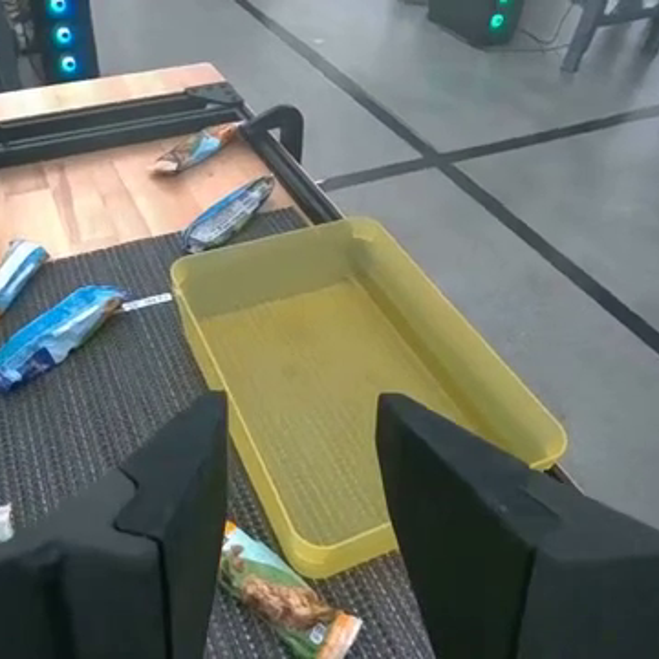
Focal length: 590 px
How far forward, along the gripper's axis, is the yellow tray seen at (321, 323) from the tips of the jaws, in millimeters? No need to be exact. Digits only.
384

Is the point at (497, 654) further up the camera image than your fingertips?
no

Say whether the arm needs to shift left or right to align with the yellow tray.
right

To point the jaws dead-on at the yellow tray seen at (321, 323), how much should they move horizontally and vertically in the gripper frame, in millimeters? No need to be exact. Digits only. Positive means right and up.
(50, -122)

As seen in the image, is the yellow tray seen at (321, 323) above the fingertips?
yes

